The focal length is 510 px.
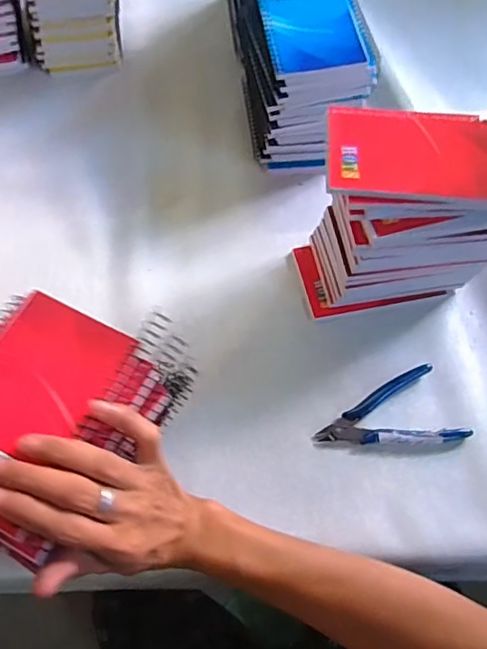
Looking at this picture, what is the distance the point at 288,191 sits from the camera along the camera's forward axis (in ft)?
1.87

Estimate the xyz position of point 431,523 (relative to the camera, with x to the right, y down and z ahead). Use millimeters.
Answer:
(150, 164, 413)

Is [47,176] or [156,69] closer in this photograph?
[47,176]

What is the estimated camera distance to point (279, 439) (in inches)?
17.22

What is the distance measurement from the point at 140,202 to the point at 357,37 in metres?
0.25

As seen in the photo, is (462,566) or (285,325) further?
(285,325)

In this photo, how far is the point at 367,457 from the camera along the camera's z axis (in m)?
0.43

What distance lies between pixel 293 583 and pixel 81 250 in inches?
14.56

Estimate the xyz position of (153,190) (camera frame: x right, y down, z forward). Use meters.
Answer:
(-0.098, -0.137, 0.560)

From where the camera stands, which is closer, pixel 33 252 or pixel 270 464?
pixel 270 464

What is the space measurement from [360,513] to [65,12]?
0.58 meters

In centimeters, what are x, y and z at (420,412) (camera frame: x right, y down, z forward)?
(15.2, 8.0, 45.6)

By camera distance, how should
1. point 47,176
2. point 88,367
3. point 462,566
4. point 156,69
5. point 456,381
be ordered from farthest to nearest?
point 156,69, point 47,176, point 456,381, point 462,566, point 88,367

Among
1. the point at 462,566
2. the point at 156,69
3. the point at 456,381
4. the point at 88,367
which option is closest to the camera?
the point at 88,367

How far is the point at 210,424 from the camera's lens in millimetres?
441

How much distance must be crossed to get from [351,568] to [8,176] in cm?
50.5

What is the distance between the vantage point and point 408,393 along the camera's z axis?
46.7cm

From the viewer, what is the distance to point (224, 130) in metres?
0.60

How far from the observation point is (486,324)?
0.50m

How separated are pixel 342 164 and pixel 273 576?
29.6cm

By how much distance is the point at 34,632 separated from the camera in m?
1.16

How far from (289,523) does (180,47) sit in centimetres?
55.6

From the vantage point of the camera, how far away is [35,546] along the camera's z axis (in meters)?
0.26
